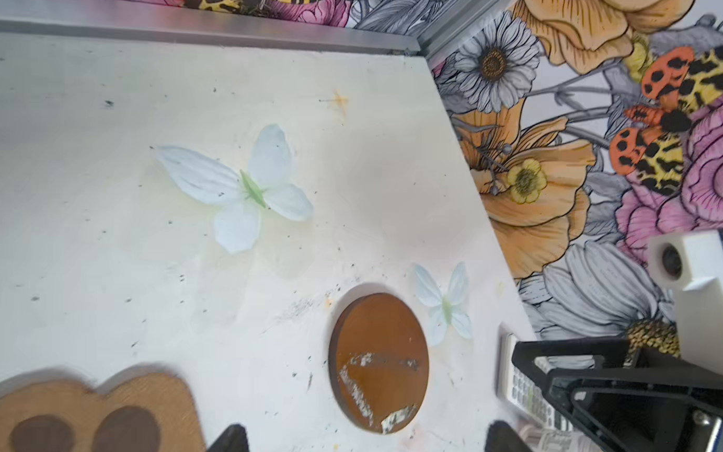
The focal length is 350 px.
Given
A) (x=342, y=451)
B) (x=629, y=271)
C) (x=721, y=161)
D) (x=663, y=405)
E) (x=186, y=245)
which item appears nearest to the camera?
(x=663, y=405)

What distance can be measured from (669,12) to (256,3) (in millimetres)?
439

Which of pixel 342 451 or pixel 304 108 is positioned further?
pixel 304 108

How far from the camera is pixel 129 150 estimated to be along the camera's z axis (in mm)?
233

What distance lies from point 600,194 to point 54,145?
56.7 centimetres

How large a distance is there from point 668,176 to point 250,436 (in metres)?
0.521

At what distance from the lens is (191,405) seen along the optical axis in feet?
0.674

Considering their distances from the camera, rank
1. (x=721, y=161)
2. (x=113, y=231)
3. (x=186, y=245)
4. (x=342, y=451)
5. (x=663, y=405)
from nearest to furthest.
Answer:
(x=663, y=405)
(x=113, y=231)
(x=186, y=245)
(x=342, y=451)
(x=721, y=161)

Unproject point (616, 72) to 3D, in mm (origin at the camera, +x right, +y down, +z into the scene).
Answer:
(311, -173, 431)

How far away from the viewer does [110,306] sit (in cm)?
20.2

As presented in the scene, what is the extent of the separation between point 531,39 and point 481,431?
470mm

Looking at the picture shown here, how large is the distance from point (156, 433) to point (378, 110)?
1.128ft

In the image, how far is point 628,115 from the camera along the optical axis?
0.434m

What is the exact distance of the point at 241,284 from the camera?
252 millimetres

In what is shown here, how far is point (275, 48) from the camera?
13.30 inches

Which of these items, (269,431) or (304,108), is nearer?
(269,431)

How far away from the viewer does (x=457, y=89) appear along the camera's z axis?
1.877ft

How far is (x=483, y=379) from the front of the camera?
1.310ft

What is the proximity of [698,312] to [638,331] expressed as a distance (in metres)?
0.351

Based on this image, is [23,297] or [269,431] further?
[269,431]

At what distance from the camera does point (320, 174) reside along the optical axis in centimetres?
32.9

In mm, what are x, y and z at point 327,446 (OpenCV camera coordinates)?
(-26, 155, 257)

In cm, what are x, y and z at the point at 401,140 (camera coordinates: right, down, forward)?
(4.8, -9.4, 42.4)
